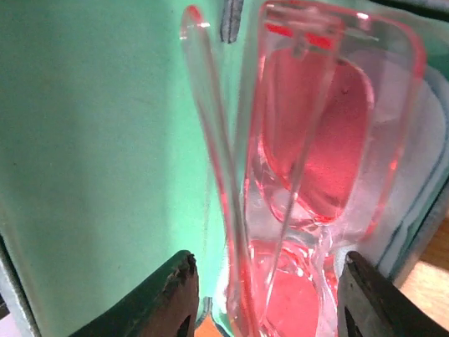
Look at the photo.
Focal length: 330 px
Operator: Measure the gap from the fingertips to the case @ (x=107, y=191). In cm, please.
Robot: 5.2
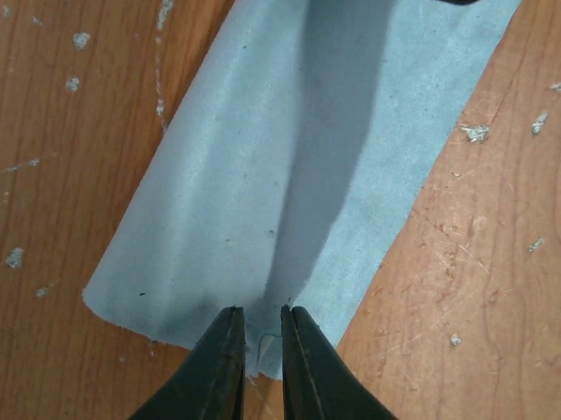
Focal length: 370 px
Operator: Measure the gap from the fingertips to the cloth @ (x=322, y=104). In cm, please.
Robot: 6.1
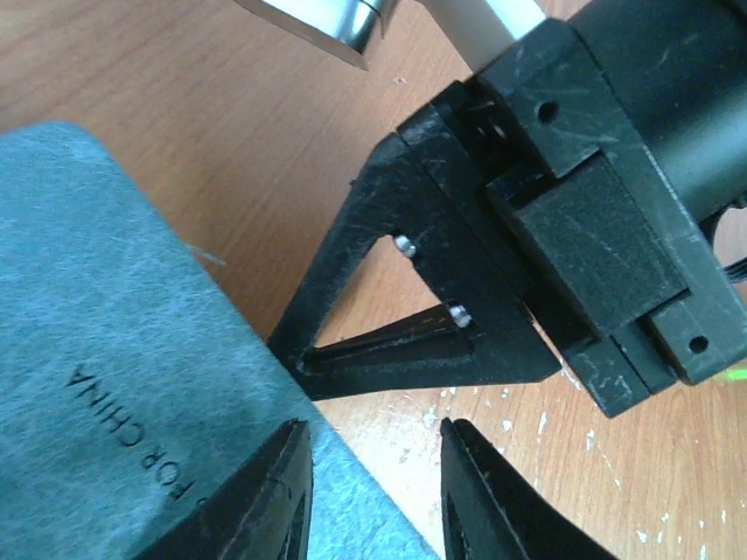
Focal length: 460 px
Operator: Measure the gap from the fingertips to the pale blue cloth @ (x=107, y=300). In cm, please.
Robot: 6.2
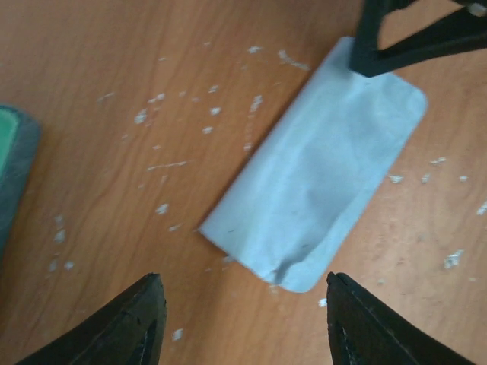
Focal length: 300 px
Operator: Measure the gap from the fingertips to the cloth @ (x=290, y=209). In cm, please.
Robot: 7.7
